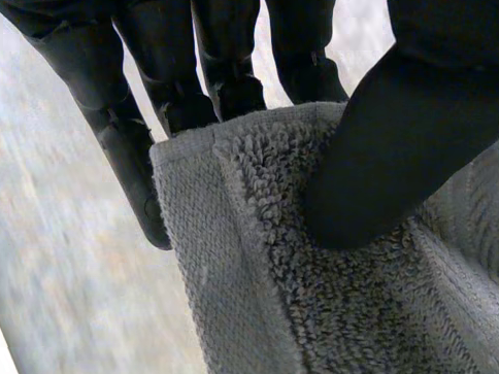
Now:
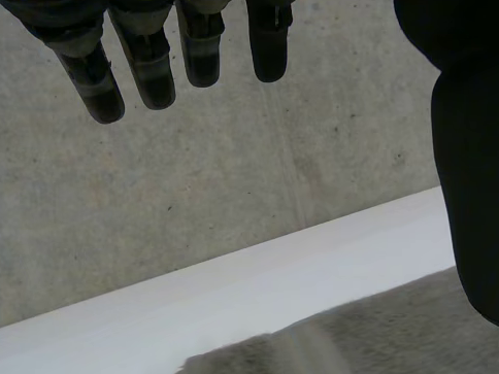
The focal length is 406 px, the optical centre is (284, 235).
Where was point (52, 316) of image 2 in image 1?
out of view
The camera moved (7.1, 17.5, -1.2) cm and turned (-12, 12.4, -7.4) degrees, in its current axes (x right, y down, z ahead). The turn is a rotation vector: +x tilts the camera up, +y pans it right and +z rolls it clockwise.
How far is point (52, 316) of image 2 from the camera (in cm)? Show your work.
Match in image 1: out of view, so can't triangulate
Estimated depth ~ 58.3 cm
